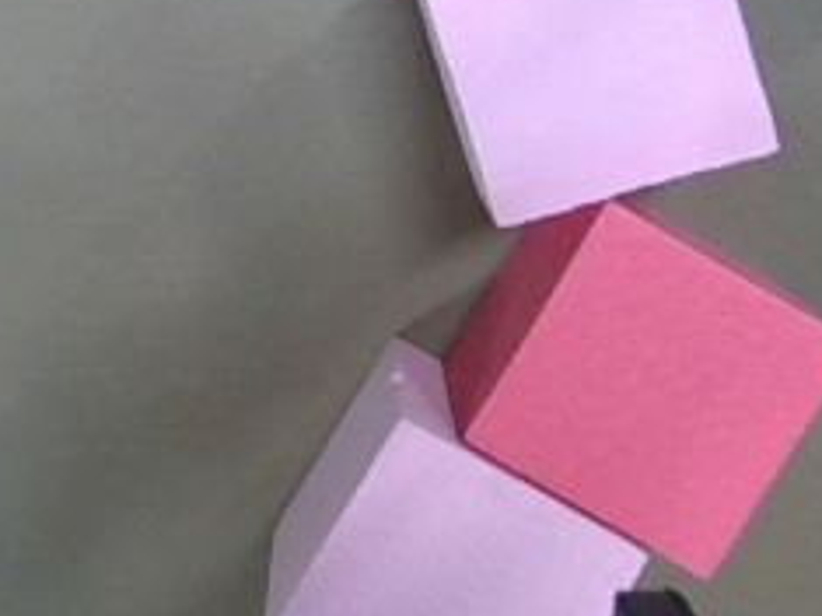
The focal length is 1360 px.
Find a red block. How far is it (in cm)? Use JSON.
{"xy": [645, 379], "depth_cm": 27.5}
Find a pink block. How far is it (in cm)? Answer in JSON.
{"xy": [435, 589], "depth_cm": 28.1}
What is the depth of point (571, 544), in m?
0.279
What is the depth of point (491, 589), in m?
0.280
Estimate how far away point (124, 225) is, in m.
0.338
